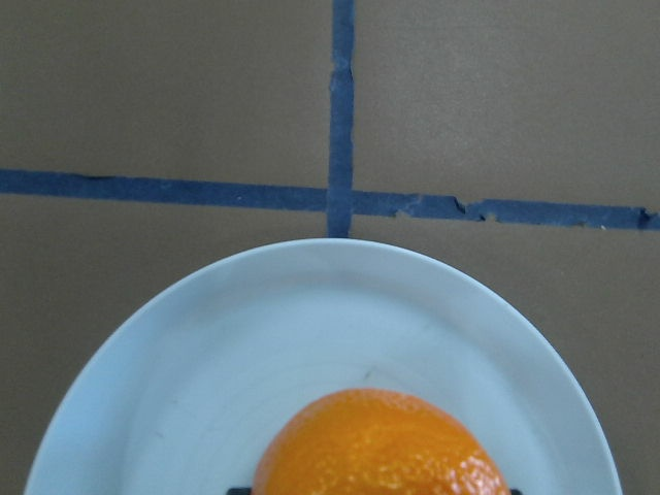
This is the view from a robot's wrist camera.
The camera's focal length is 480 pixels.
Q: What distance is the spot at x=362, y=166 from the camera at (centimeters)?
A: 19.1 centimeters
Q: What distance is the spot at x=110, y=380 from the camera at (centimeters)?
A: 15.6 centimeters
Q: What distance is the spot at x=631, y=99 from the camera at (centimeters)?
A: 20.5 centimeters
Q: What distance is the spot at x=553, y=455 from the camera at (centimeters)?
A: 16.7 centimeters
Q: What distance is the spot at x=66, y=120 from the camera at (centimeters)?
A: 18.7 centimeters
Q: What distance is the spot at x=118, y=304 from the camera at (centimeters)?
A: 17.4 centimeters
